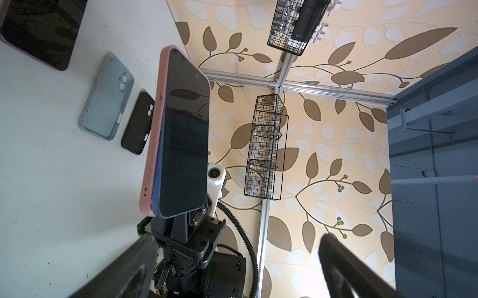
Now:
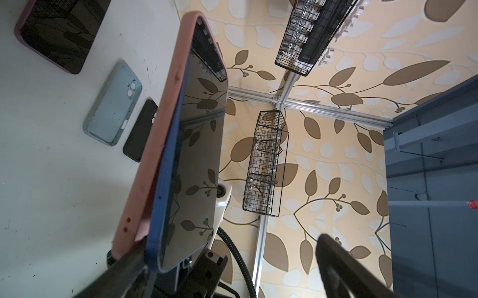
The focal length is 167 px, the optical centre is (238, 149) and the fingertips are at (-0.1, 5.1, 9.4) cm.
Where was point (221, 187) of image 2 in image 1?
[216, 170]
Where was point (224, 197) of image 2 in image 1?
[219, 177]
